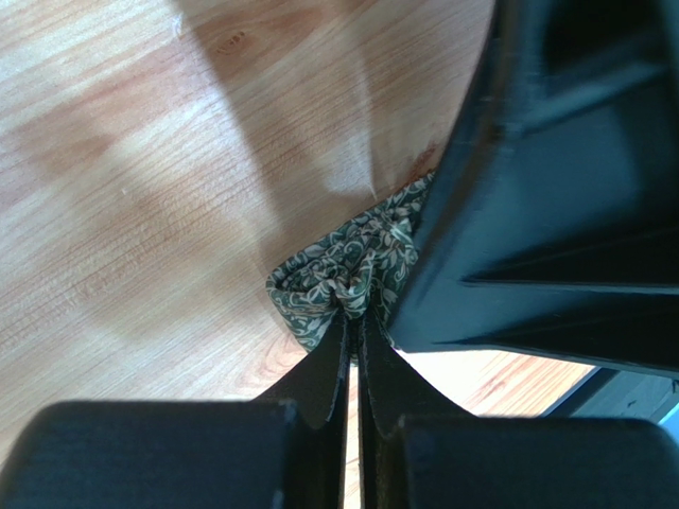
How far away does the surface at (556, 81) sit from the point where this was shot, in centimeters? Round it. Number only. 6
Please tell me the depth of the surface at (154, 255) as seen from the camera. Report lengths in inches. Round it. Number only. 5
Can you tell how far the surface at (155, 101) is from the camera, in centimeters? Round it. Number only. 11
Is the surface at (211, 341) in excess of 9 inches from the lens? nope
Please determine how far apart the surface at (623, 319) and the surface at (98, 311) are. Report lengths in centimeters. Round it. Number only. 13
